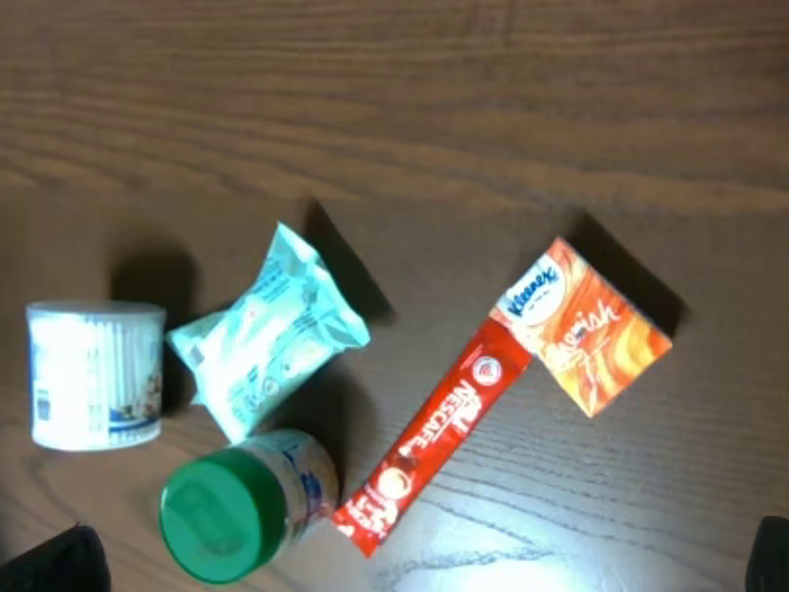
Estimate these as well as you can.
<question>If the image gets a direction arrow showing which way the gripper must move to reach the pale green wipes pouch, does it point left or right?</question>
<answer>Left</answer>
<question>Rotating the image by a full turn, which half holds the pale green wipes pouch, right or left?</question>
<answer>Left</answer>
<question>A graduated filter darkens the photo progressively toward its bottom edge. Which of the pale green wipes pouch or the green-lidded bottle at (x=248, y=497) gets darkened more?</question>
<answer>The green-lidded bottle</answer>
